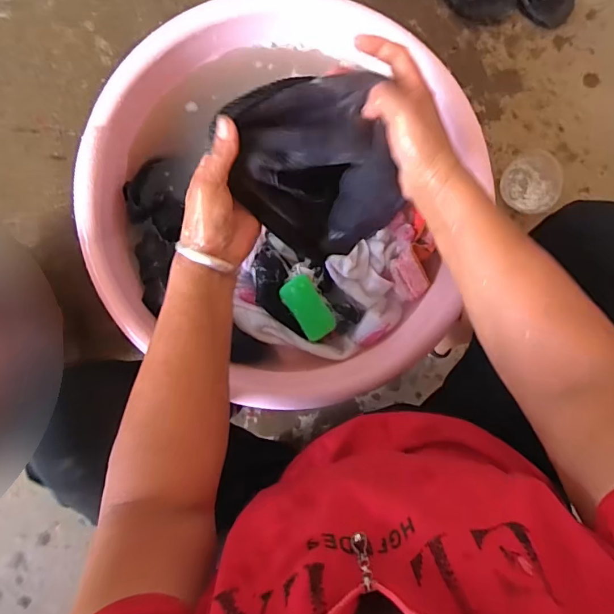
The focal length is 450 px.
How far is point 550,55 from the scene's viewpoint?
0.86 m

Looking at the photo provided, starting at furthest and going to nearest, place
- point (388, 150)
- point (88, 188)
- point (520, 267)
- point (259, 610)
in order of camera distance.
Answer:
point (88, 188)
point (388, 150)
point (520, 267)
point (259, 610)

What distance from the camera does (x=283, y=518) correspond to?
318 mm

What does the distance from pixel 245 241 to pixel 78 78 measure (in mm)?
615

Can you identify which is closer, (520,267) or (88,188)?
(520,267)

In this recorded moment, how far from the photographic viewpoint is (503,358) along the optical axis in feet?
1.25

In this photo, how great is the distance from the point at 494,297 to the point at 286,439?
1.943 ft

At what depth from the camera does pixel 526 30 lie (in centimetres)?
85.5

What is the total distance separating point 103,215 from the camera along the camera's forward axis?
625 millimetres

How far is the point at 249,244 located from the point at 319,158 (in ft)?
0.34

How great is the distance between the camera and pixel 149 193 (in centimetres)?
67.6

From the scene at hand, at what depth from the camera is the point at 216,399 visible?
1.275 ft

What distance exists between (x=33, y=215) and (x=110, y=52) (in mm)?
322

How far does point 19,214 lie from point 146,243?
0.999ft

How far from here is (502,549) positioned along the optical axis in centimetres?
23.2

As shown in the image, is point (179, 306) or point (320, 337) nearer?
point (179, 306)

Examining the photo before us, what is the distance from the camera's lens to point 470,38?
85.0cm

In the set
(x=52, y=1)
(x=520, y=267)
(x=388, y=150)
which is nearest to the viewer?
(x=520, y=267)

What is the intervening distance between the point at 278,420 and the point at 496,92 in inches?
29.71

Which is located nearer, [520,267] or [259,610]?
[259,610]

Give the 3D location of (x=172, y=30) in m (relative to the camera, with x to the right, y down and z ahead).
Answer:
(-0.183, -0.377, 0.616)

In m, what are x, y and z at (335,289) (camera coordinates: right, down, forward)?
(0.044, -0.027, 0.715)

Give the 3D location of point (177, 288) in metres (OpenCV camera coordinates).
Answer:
(-0.114, -0.016, 0.398)
